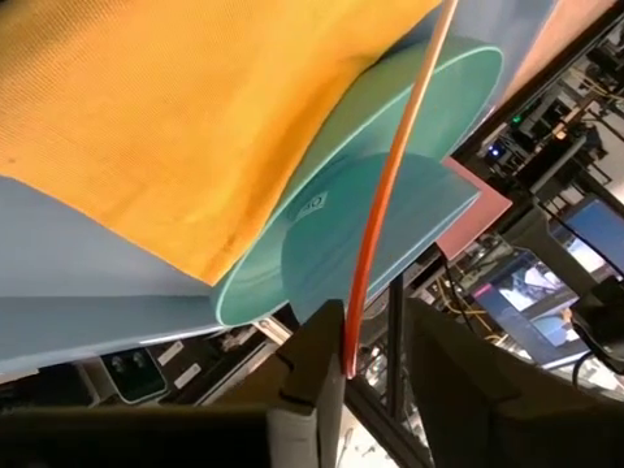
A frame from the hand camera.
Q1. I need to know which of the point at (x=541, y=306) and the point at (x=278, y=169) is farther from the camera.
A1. point at (x=541, y=306)

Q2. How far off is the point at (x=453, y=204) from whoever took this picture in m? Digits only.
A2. 0.223

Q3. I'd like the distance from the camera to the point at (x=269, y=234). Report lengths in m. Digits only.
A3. 0.279

